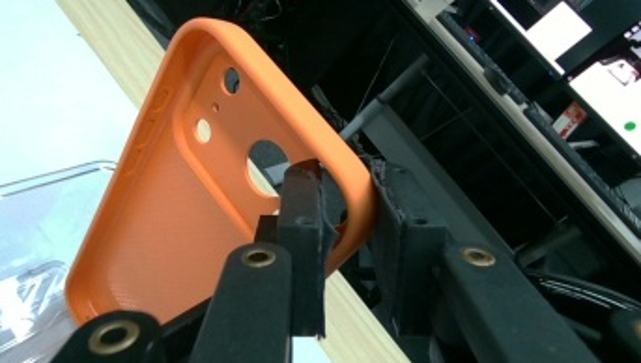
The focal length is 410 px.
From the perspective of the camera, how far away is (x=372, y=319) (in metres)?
0.355

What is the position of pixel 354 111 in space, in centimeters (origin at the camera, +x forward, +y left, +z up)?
(172.6, -14.2, 29.9)

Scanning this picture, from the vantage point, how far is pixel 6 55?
0.244 meters

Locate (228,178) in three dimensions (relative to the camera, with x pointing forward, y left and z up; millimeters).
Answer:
(125, 28, 1)

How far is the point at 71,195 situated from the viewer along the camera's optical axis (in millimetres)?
218

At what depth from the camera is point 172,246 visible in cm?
14.3

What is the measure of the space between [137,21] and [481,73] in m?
0.899

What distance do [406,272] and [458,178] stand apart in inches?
66.13

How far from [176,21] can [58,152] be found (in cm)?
144.1

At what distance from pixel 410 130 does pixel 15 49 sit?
151.6 cm

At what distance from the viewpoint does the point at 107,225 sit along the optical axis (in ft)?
0.516

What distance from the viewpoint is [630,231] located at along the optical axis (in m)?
1.018

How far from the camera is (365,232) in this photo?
0.093m

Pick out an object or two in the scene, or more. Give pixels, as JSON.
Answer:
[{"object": "clear plastic tray", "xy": [0, 257]}, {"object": "orange phone case", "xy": [185, 180]}]

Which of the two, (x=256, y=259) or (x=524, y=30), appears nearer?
(x=256, y=259)

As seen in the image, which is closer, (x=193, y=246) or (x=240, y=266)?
(x=240, y=266)

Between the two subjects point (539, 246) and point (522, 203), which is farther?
point (522, 203)

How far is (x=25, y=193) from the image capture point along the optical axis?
0.665ft
